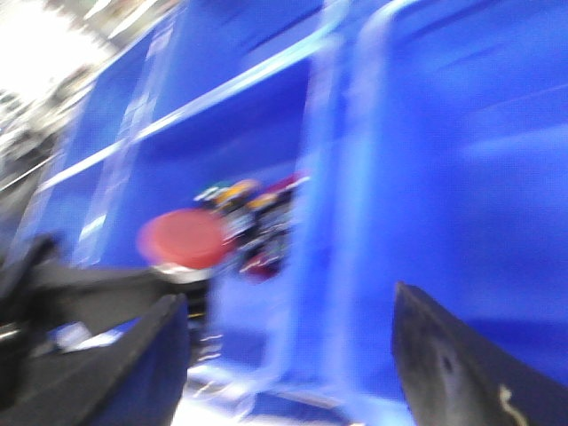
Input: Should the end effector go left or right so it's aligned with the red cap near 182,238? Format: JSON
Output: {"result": "left"}
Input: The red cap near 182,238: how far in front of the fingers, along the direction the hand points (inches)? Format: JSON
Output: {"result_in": 3.2}
